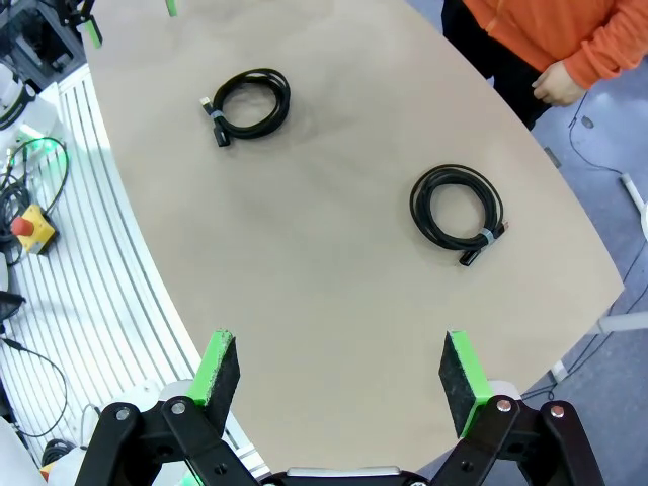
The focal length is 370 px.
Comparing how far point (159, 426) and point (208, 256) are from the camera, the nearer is point (159, 426).
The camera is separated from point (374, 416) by 42.8 centimeters.
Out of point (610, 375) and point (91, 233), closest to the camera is point (91, 233).
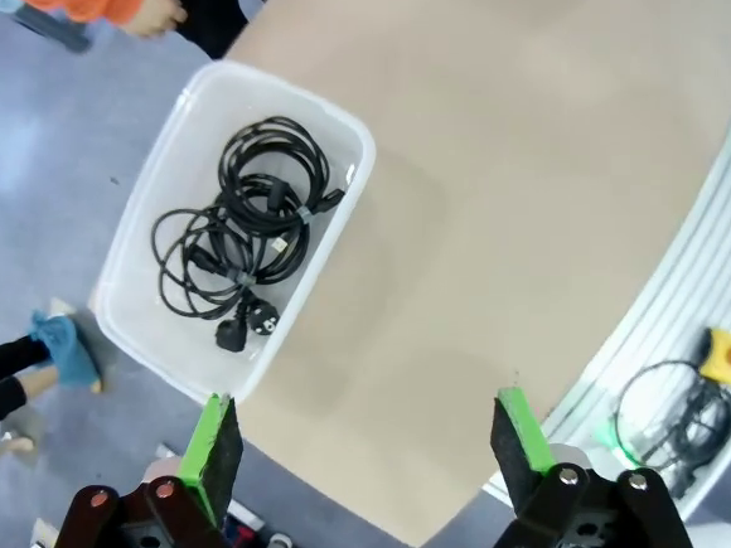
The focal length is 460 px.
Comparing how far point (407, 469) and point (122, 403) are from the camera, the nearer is point (407, 469).
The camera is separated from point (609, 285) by 50.8 centimeters.
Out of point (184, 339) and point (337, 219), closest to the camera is point (337, 219).
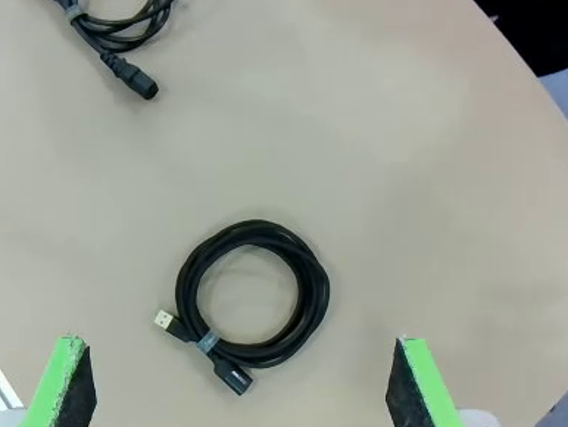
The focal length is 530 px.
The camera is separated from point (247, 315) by 44.5 centimeters.
